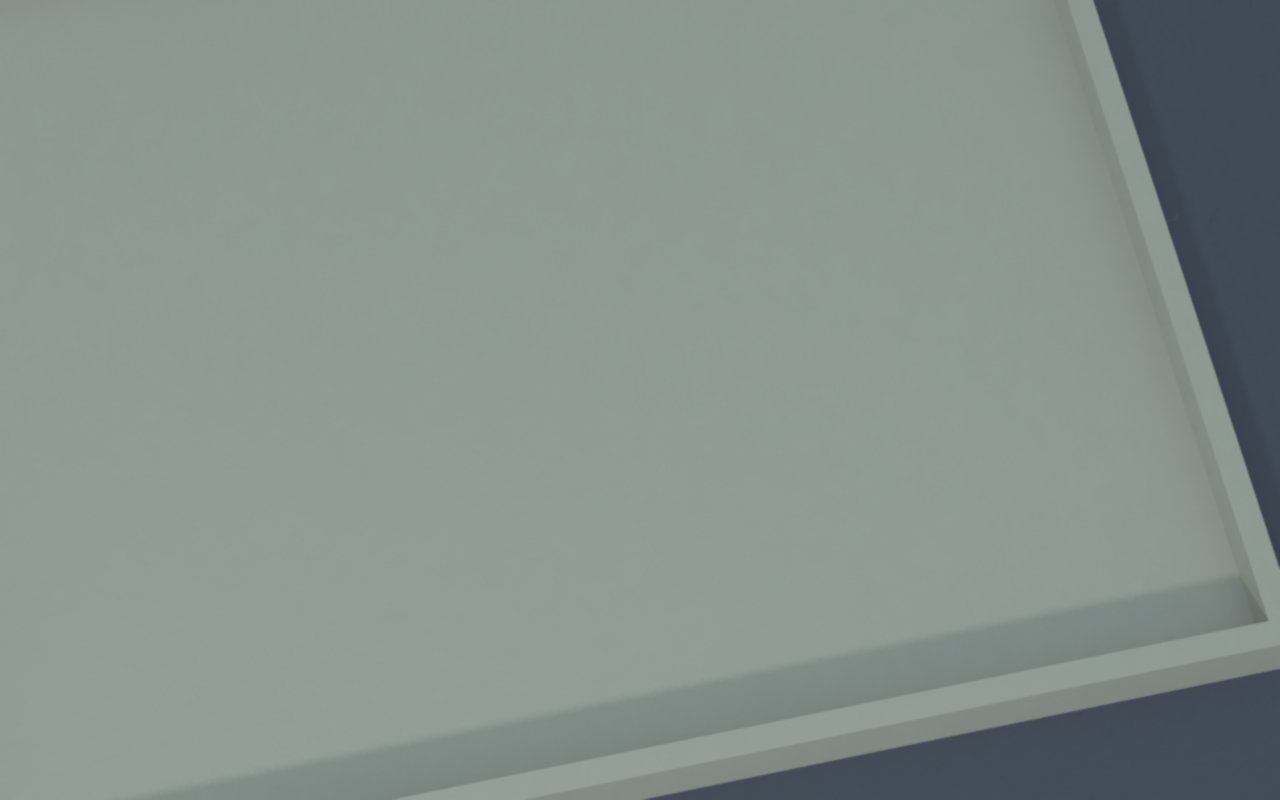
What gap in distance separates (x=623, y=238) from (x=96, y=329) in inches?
3.87

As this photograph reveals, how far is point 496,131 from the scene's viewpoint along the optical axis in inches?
32.45

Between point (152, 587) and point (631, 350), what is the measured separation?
98 mm

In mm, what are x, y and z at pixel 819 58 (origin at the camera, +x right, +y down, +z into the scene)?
(34, -65, 835)

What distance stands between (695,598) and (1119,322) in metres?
0.10

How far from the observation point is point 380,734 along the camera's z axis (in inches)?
30.28

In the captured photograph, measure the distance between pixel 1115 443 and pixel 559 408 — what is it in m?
0.10

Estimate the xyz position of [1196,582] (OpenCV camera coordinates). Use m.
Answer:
(0.100, 0.033, 0.789)

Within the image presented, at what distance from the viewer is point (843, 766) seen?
774mm

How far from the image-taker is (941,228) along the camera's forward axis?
81.9cm

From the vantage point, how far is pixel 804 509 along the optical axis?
2.599ft

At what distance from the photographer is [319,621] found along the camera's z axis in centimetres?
77.8

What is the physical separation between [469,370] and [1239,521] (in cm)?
14.1

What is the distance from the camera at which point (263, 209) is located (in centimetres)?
81.5

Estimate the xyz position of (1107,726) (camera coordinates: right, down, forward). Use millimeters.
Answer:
(83, 58, 779)

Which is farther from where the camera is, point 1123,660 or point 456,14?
point 456,14

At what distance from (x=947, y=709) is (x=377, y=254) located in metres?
0.14

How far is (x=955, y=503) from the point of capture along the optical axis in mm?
794

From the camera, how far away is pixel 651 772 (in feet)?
2.49
